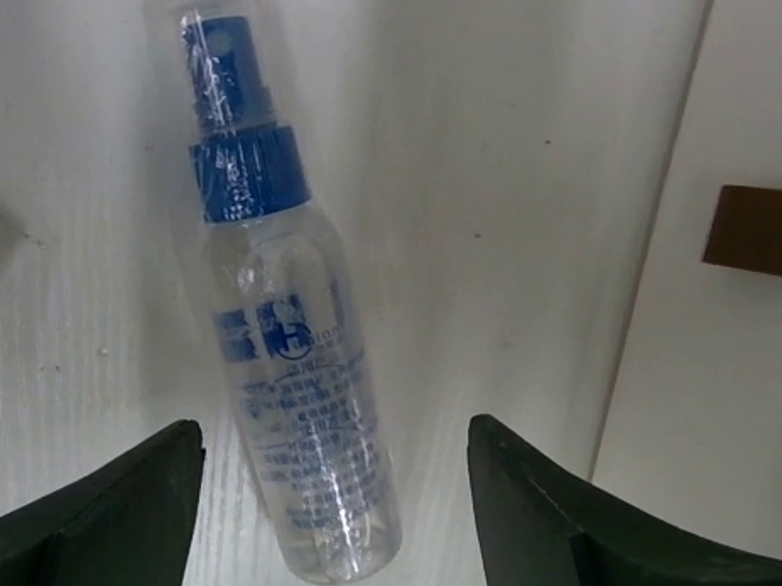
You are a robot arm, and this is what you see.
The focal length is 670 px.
Query: If the robot turned its wrist camera as little as possible so that the blue cap at x=247, y=164 ended up dead centre, would it turn left or right?
Result: Left.
Query: Sorting the image centre and the blue cap at x=247, y=164 by x ascending, which comes first, the object or the centre?
Result: The object.
